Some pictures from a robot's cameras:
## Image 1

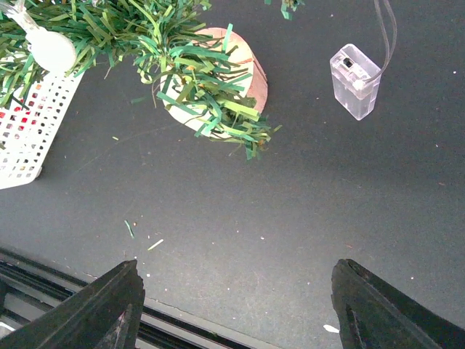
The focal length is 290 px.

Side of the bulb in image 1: left.
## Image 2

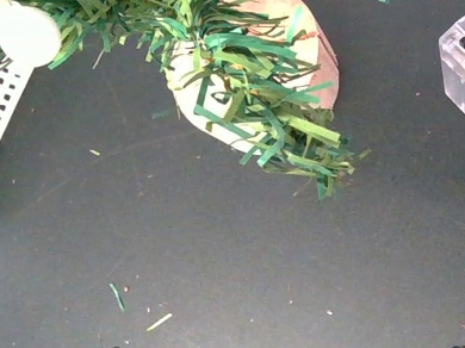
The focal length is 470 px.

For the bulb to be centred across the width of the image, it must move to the right.
